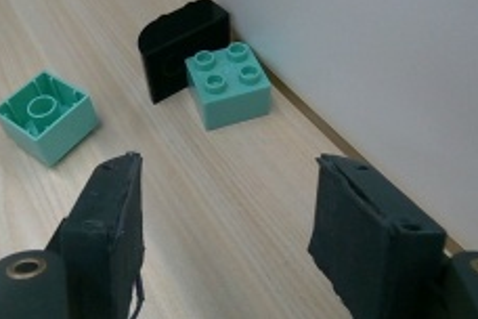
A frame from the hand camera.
What's the z-distance of the teal brick located at column 229, row 82 from the camera? roughly 8 in
0.8 in: is the teal brick located at column 229, row 82 wider than that? yes
